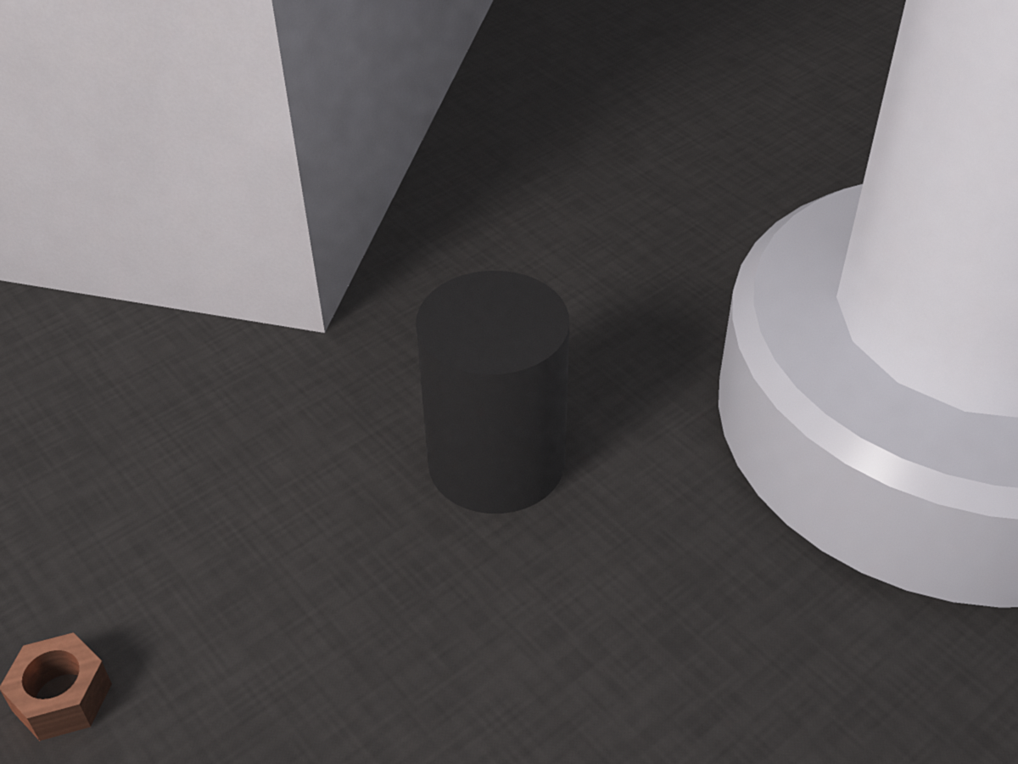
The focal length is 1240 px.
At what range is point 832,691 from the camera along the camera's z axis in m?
0.235

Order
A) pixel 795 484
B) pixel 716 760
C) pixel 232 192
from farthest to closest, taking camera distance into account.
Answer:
pixel 232 192, pixel 795 484, pixel 716 760

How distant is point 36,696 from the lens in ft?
0.775

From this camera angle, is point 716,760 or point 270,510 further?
point 270,510

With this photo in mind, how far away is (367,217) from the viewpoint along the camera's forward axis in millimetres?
326

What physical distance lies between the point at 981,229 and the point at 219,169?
0.161 meters

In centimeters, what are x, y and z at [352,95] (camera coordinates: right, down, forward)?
(-3.8, -6.9, 29.9)

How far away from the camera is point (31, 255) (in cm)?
31.3

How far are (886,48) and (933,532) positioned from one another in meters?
0.218

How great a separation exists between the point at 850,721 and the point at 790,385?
0.211 feet

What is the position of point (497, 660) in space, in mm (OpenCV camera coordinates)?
(-2, 54, 241)

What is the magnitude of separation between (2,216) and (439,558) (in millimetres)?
143

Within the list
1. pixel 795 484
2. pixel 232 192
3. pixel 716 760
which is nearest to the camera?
pixel 716 760

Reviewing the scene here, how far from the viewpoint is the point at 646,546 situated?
10.23 inches

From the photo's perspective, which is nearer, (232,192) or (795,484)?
(795,484)

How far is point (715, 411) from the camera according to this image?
0.287 m

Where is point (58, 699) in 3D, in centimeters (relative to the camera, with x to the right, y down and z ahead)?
(-8.2, 5.8, 22.6)

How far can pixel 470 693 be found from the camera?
0.236 metres

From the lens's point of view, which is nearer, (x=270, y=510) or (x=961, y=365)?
(x=961, y=365)

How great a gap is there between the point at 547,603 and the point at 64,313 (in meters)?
0.149

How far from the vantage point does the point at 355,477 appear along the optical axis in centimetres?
27.4

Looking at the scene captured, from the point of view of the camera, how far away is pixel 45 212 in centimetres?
30.1
